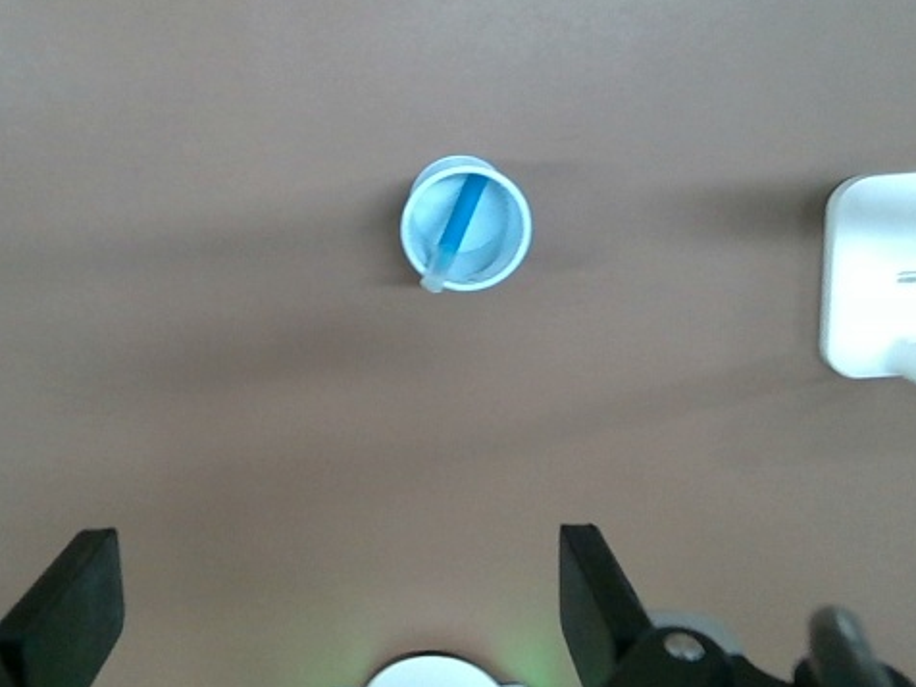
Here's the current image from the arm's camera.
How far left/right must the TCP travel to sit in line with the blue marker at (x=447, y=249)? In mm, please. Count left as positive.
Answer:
-56
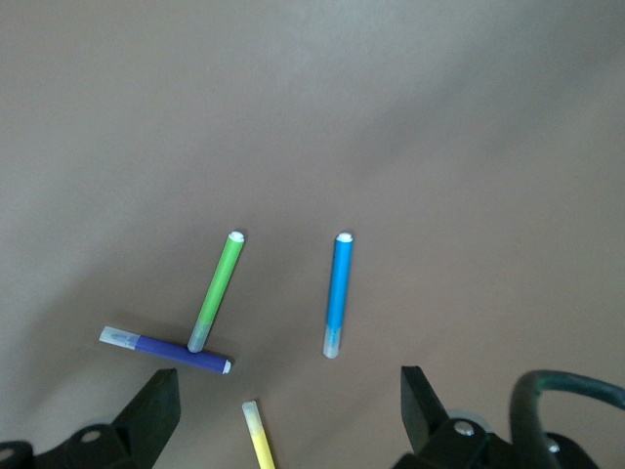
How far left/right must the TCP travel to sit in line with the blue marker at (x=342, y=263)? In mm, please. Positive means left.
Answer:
-39
